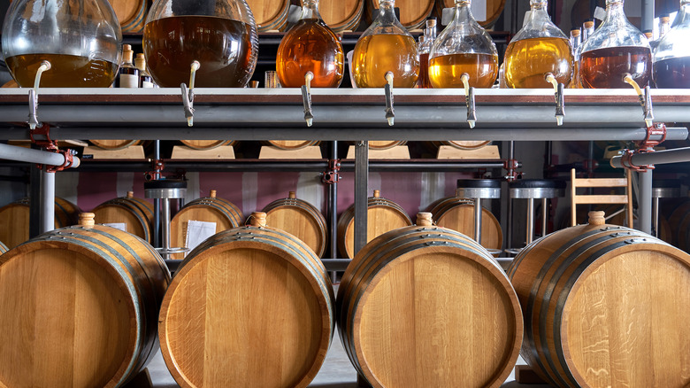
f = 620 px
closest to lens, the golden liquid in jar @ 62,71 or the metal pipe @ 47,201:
golden liquid in jar
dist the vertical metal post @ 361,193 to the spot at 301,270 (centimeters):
72
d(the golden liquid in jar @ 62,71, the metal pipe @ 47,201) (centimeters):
89
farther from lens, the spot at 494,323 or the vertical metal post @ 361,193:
vertical metal post @ 361,193
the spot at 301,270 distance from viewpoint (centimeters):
200
